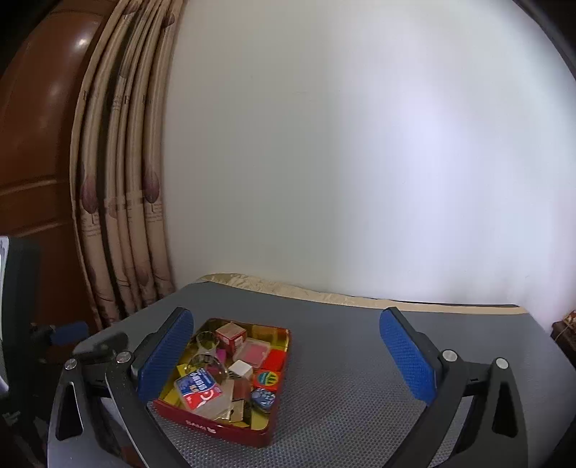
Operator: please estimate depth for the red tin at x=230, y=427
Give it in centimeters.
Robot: 18.7cm
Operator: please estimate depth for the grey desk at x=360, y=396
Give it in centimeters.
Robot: 28.2cm
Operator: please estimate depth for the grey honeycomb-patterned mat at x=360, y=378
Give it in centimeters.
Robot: 32.4cm
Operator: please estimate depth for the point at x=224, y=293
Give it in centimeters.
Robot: 65.8cm
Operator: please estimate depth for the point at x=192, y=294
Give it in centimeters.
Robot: 63.9cm
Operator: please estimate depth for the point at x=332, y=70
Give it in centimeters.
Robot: 50.6cm
